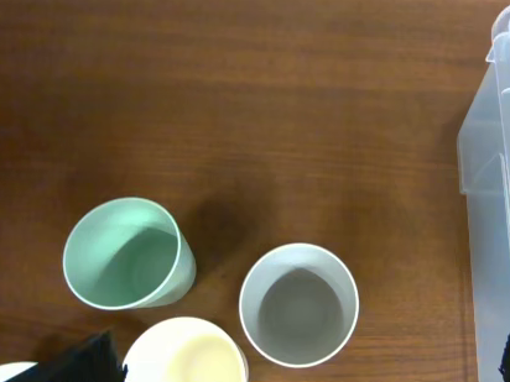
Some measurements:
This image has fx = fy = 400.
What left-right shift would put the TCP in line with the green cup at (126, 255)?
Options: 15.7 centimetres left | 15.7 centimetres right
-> 15.7 centimetres left
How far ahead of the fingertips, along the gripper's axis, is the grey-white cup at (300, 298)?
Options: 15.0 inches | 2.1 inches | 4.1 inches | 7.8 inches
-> 7.8 inches
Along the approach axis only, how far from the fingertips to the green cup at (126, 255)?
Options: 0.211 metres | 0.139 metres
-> 0.211 metres
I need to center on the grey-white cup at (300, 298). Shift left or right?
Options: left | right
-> left
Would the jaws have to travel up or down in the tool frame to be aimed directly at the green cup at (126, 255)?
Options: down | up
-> down
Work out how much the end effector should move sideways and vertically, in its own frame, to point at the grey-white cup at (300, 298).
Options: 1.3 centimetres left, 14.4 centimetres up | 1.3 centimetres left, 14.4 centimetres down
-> 1.3 centimetres left, 14.4 centimetres down
